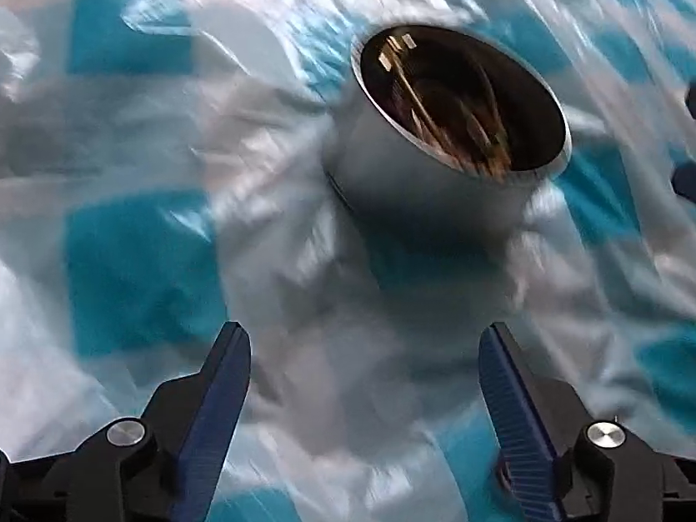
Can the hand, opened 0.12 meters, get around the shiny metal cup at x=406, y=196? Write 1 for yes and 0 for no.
1
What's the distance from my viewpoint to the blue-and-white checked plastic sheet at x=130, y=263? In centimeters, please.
I'd estimate 16.3 centimeters.
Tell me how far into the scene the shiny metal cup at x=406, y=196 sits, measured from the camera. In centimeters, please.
Its depth is about 18.8 centimeters.
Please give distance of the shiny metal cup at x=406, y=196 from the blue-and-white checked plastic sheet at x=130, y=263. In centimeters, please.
It's about 10.1 centimeters.
